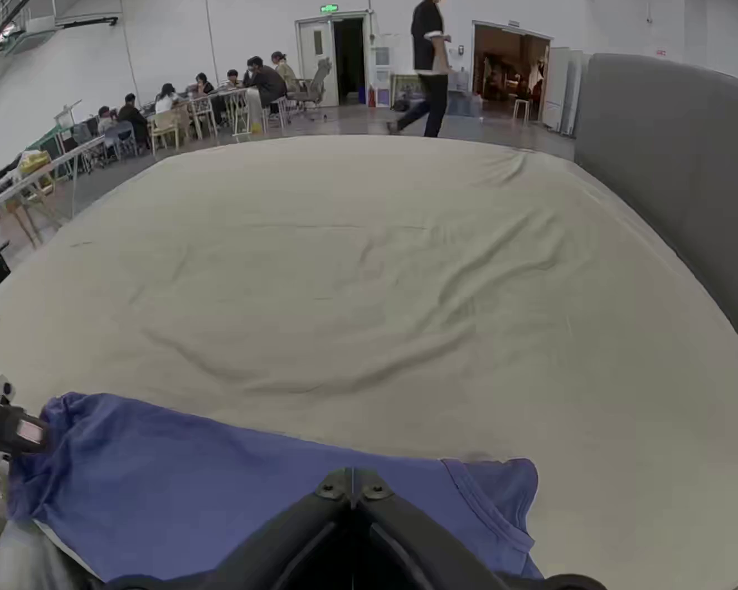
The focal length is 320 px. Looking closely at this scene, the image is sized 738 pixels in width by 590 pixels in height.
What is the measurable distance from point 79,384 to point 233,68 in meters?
7.85

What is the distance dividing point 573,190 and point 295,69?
22.735 ft

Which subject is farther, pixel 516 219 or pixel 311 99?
pixel 311 99

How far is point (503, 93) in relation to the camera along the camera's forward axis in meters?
6.00

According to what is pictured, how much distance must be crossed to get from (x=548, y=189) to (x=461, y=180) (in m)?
0.27

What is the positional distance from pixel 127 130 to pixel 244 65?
2955mm

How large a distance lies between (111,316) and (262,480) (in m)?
0.41

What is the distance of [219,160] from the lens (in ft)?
3.64

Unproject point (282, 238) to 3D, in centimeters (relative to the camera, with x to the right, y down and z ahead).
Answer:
(-15.5, -10.5, 55.3)

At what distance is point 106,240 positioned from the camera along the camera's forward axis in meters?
0.63

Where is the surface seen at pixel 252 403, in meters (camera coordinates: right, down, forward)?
(-0.118, 0.108, 0.292)

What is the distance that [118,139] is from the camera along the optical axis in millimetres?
4167

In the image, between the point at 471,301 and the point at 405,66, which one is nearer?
the point at 471,301

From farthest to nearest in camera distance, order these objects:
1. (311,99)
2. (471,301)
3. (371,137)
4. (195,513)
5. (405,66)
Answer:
(405,66)
(311,99)
(371,137)
(471,301)
(195,513)

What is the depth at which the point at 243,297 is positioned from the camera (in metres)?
0.42

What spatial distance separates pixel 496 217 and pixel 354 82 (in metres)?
7.12

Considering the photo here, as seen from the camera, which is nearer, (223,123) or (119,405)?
(119,405)

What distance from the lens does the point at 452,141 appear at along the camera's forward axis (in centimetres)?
118.2

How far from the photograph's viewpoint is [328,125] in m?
4.47

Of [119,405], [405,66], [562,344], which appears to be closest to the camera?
[119,405]

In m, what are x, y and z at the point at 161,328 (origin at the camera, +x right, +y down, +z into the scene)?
(-0.288, 0.040, 0.377)

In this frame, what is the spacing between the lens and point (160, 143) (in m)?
4.48

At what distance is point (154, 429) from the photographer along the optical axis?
22.9cm
